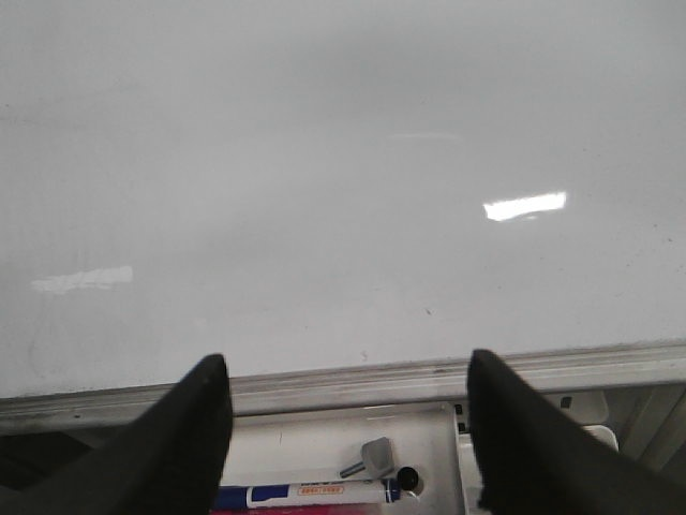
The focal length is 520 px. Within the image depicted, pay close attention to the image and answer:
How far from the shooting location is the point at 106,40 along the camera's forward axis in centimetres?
26.0

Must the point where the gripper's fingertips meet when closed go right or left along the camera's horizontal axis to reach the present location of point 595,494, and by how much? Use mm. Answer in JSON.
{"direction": "right", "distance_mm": 29}

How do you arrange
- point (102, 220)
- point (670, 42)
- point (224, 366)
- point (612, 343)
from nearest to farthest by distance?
point (224, 366)
point (670, 42)
point (612, 343)
point (102, 220)

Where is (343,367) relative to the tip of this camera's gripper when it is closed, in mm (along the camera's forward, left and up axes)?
(151, 3, -30)

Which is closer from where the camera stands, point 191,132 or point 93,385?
point 191,132

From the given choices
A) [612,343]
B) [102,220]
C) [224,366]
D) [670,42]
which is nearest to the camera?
[224,366]

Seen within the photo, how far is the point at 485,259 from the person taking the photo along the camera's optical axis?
0.817 feet

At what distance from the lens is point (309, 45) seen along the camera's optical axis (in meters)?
0.24

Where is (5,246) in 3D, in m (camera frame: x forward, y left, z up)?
(0.290, 0.187, 0.000)

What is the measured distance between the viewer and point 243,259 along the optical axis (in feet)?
0.89

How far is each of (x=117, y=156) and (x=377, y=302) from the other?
153mm

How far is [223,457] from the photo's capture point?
0.10 metres

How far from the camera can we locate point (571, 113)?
0.23 metres

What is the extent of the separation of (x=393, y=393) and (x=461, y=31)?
17.4 centimetres

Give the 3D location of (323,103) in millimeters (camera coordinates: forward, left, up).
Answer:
(250, 11, 68)

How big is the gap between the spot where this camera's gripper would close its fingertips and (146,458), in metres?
0.05

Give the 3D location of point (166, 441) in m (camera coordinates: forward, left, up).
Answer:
(0.080, 0.027, -0.029)

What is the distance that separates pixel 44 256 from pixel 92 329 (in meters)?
0.05

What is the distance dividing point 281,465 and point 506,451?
350mm

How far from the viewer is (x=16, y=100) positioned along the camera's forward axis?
274mm

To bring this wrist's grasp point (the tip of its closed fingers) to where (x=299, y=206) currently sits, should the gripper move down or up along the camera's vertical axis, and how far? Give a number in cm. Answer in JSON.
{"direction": "up", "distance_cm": 5.2}

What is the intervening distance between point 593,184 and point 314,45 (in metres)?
0.14

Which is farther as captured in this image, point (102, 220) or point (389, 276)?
point (102, 220)

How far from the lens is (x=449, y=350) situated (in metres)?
0.26

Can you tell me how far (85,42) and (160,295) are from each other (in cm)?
13.2

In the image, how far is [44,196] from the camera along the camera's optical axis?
0.28 m
